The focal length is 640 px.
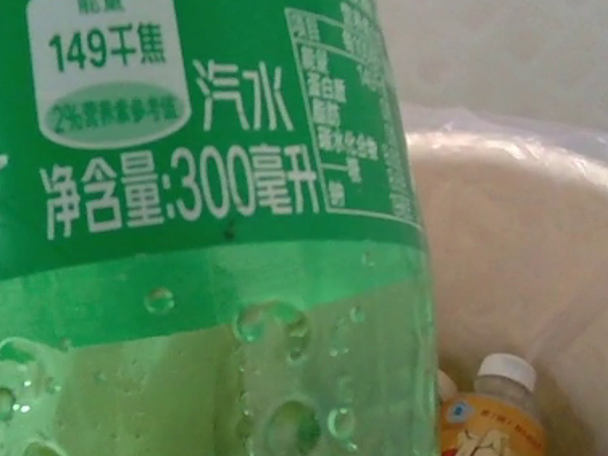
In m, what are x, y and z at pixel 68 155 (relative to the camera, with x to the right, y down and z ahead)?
(-0.023, -0.007, 0.059)

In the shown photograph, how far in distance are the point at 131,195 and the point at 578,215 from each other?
254 millimetres

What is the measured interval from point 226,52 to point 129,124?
0.014m

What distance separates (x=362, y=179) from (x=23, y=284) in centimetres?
4.0

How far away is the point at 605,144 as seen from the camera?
259 mm

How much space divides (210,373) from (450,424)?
30.5 cm

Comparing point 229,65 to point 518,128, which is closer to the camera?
point 229,65

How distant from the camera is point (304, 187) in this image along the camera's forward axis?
0.229 ft

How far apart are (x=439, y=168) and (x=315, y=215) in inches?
9.38

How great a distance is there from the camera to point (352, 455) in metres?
0.068

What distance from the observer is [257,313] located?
64 mm

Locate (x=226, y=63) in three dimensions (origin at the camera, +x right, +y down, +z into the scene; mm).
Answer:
(-8, -17, 68)

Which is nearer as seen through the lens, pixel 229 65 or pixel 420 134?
pixel 229 65

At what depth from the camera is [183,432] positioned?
5.9cm

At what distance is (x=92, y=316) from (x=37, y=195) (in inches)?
0.50

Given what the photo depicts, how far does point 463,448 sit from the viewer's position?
0.326 metres

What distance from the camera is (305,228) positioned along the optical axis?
0.069 metres

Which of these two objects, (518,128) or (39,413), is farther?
(518,128)

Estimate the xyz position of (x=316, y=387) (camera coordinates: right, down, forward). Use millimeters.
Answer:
(1, 17, 67)

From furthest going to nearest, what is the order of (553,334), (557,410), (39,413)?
(557,410)
(553,334)
(39,413)

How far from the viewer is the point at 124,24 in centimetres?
6.4

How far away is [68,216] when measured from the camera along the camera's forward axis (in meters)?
0.058

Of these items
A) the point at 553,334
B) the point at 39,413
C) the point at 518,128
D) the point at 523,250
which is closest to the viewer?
the point at 39,413
